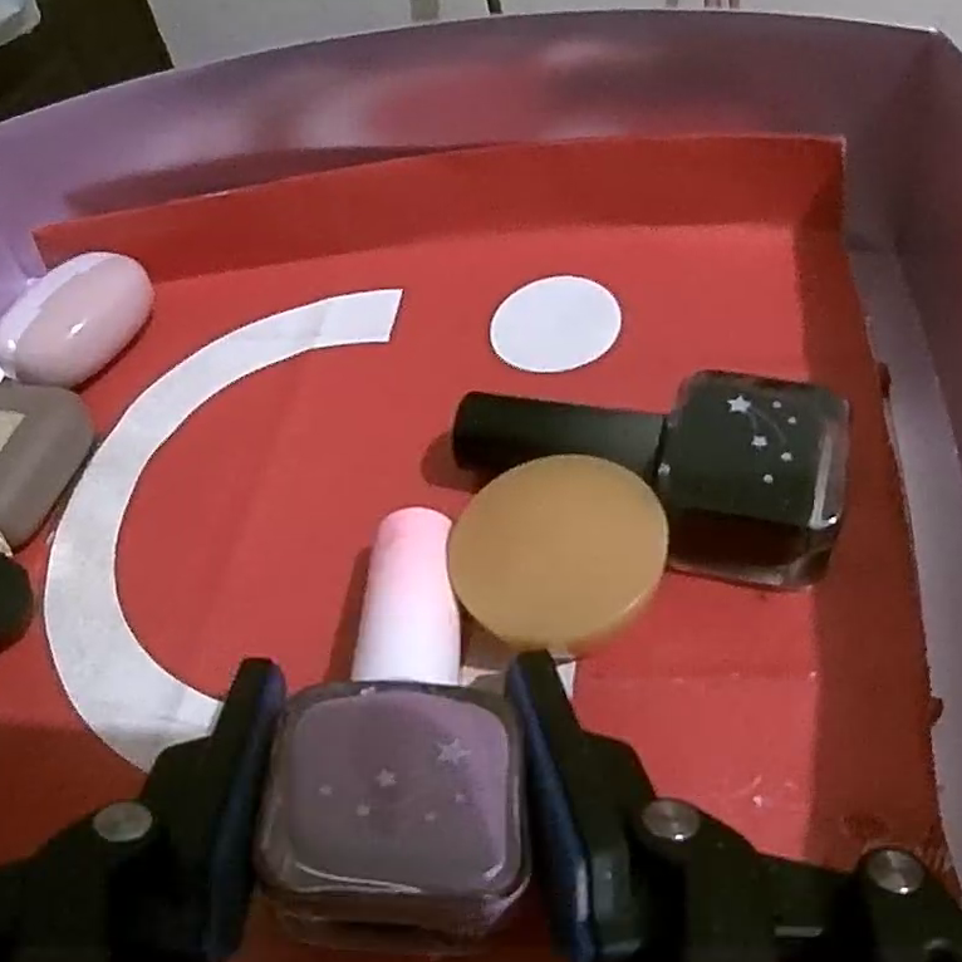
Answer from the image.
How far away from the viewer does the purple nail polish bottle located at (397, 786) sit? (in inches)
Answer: 3.7 inches
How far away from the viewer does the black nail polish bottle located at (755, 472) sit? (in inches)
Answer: 4.8 inches
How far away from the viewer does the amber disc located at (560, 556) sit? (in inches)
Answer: 4.9 inches
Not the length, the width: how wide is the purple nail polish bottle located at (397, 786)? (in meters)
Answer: 0.032 meters
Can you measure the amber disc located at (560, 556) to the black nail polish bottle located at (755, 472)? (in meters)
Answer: 0.037 meters
